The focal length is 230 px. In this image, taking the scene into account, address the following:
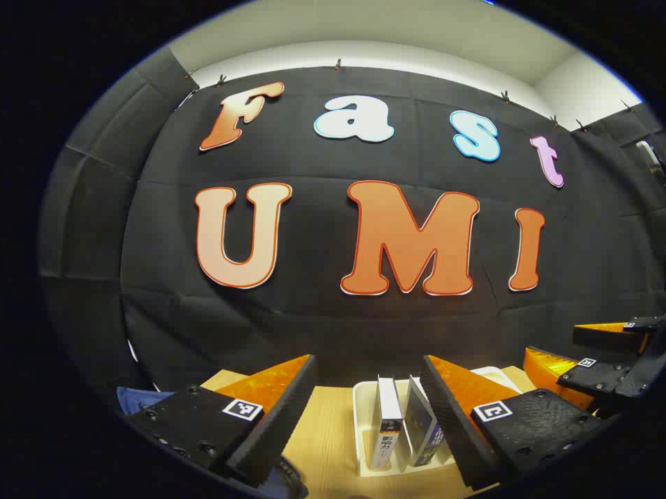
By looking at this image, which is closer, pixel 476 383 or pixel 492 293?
pixel 476 383

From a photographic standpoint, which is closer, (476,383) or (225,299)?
(476,383)

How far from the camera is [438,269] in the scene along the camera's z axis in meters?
0.53

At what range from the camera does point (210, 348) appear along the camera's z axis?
63.4 cm

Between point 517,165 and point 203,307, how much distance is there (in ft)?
3.89

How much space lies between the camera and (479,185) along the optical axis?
52.9 centimetres

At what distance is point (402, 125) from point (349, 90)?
0.25 metres

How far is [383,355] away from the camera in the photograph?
573 mm

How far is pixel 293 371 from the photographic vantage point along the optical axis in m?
0.12

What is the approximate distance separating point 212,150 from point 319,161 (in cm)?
39.7

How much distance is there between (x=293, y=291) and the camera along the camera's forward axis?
57.7 centimetres

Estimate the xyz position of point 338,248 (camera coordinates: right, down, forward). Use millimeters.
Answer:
(15, -3, 560)

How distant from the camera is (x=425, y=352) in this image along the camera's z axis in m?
0.56

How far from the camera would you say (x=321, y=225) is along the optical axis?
566 mm

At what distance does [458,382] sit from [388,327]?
0.51 m

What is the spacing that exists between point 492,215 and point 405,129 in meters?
0.39

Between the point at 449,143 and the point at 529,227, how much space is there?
0.41 metres

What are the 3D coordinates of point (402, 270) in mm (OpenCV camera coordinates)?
(174, 61, 541)

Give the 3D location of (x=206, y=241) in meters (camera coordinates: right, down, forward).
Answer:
(-0.387, -0.030, 0.597)

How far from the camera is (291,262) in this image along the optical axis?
1.874 ft
